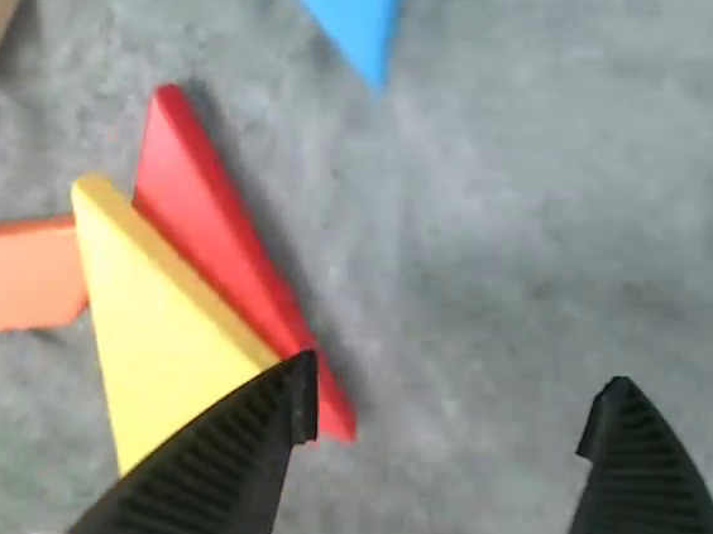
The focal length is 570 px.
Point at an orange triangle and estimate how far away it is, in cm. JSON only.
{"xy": [6, 277], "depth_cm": 14.1}
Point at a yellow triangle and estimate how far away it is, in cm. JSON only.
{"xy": [176, 349], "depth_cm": 14.0}
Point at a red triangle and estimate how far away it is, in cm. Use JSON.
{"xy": [186, 197], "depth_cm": 12.6}
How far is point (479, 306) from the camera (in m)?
0.14
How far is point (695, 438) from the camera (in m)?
0.15
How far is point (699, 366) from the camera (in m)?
0.14
